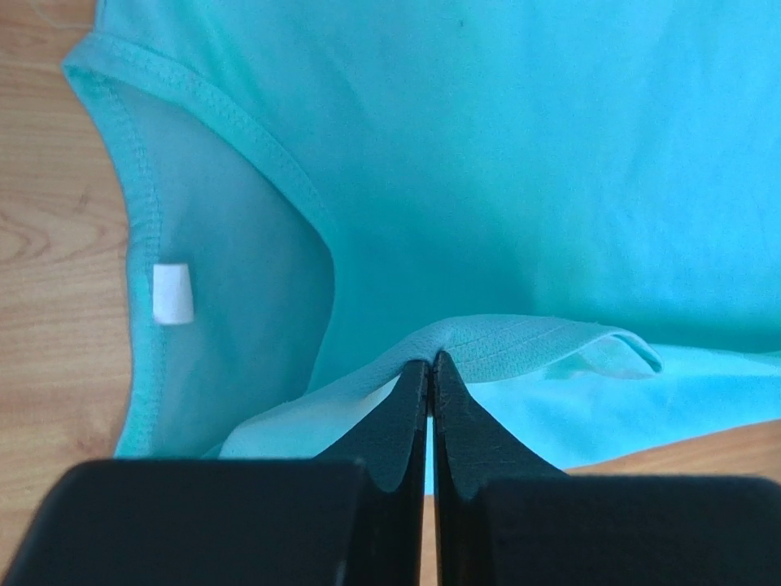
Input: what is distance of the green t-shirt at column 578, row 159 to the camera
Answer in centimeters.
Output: 29.2 centimeters, roughly.
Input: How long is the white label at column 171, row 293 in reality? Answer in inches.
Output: Best guess, 1.0 inches.
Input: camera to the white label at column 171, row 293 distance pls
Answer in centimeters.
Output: Close to 21.5 centimeters.
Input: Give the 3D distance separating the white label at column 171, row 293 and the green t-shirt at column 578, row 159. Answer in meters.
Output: Around 0.216 meters, point to point.
